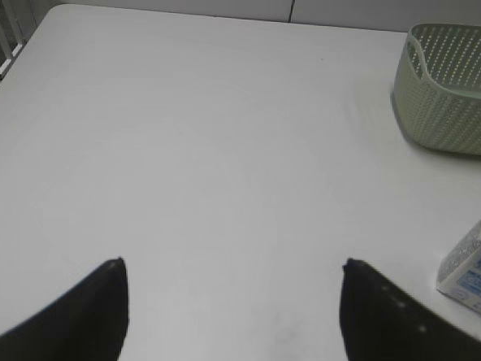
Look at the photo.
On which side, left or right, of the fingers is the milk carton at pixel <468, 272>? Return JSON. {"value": "right"}
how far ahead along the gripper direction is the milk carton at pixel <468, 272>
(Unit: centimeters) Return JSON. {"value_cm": 18}
